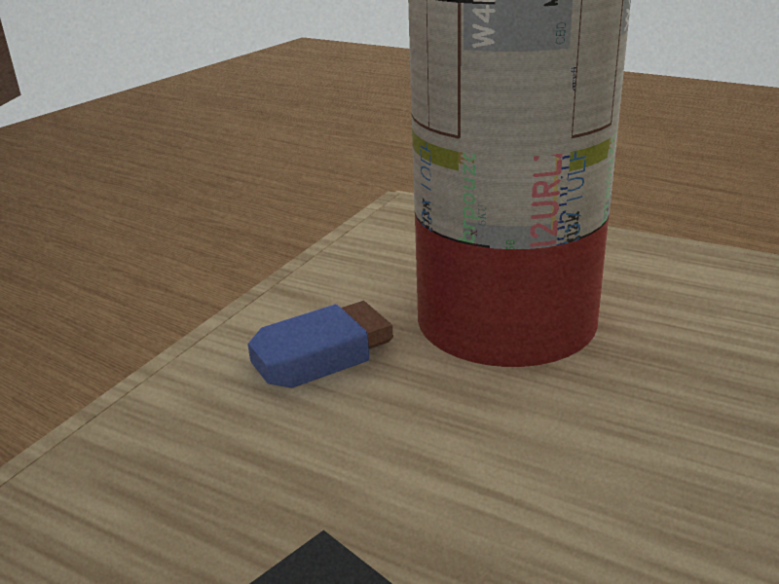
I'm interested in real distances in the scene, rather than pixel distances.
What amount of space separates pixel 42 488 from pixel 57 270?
9.329 ft

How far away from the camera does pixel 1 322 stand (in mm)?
2512

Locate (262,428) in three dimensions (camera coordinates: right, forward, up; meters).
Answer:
(-0.035, 0.220, -0.038)

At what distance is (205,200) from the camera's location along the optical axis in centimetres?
334.8

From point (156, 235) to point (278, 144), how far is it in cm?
109.5

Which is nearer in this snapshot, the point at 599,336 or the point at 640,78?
the point at 599,336

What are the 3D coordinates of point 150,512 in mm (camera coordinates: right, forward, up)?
(-59, 194, -54)

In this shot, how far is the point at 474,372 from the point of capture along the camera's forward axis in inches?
9.43

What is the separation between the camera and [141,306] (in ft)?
8.424

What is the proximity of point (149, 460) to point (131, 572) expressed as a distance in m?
0.038

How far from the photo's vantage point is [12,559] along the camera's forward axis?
0.598 feet

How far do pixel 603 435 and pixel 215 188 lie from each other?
11.117 ft

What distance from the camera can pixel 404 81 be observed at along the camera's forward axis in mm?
4939

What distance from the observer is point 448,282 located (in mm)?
236

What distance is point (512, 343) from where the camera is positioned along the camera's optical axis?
0.777ft

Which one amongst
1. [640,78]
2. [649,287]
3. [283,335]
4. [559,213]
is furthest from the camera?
[640,78]

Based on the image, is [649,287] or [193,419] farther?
[649,287]

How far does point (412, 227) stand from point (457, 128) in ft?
0.408

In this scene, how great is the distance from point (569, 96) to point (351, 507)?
4.60 inches

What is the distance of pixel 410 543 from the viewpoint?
18.1cm

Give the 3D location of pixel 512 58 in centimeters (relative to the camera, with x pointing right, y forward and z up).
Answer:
(3.1, 19.6, 5.8)

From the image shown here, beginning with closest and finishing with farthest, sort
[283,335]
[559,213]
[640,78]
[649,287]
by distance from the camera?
[559,213]
[283,335]
[649,287]
[640,78]
